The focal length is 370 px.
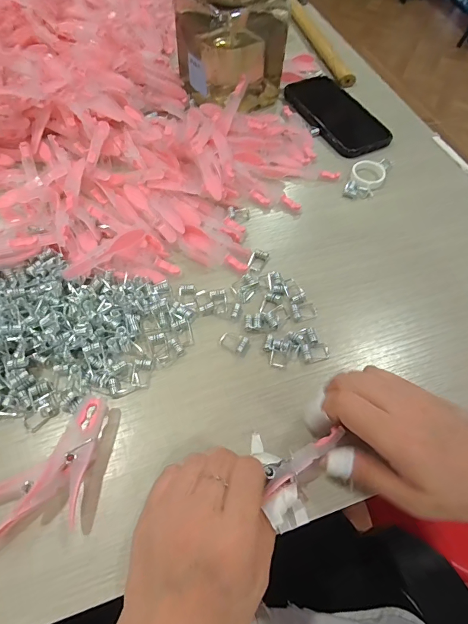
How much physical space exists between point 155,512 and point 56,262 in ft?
0.74

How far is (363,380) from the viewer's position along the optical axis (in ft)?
0.81

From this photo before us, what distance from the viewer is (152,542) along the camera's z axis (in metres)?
0.20

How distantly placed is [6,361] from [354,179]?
382 mm

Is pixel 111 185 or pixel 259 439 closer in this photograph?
pixel 259 439

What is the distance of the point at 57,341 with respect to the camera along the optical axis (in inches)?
11.48

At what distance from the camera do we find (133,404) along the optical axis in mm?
284

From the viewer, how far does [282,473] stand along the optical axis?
0.24 meters

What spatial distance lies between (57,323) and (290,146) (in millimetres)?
325

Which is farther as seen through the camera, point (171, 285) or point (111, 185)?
point (111, 185)

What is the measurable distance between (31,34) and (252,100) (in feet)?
1.01

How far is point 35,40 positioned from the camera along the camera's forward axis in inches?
19.37

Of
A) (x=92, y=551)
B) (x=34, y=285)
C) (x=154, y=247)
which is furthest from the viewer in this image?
(x=154, y=247)

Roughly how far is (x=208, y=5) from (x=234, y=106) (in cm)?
10.3

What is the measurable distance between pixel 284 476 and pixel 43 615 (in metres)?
0.16

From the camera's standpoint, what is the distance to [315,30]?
1.880 ft

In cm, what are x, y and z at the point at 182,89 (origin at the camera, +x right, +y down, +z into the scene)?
(-6.7, -28.6, 47.9)

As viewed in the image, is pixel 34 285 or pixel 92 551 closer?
pixel 92 551

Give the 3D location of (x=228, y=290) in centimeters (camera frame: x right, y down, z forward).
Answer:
(-0.5, -1.9, 33.7)

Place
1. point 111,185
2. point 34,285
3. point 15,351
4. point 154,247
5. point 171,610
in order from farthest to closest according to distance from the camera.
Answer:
point 111,185, point 154,247, point 34,285, point 15,351, point 171,610

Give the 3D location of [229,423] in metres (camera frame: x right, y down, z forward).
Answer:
(-0.003, 0.083, 0.278)

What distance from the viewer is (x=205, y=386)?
0.961 ft

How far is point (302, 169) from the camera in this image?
1.371 feet
